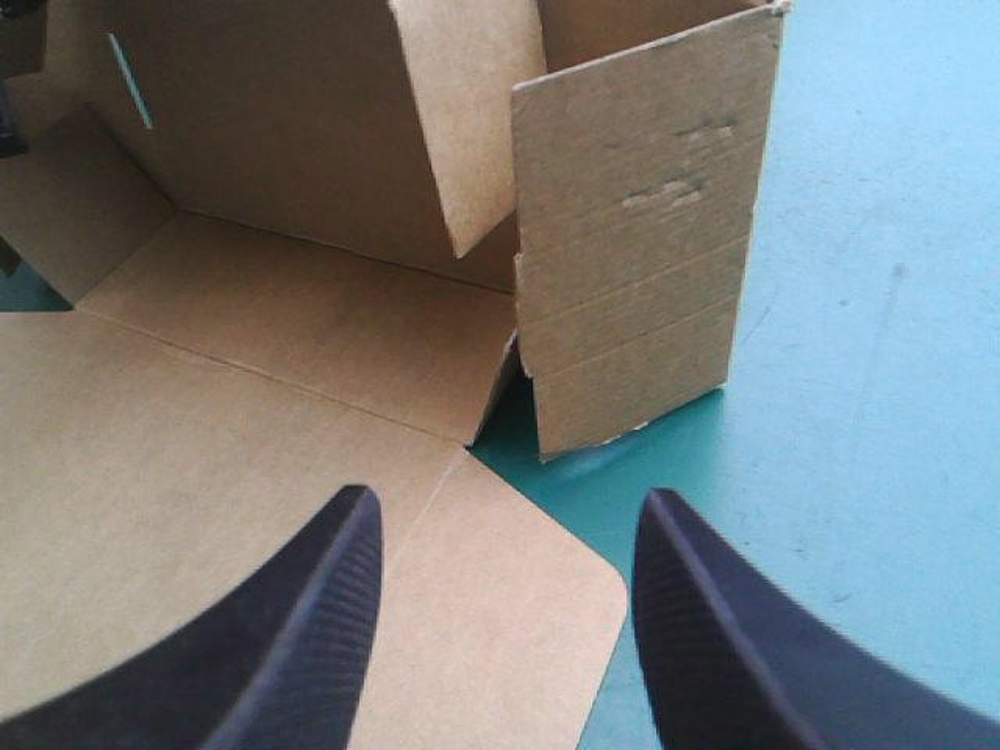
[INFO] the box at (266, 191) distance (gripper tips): 0.364 m
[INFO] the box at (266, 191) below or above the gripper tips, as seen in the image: above
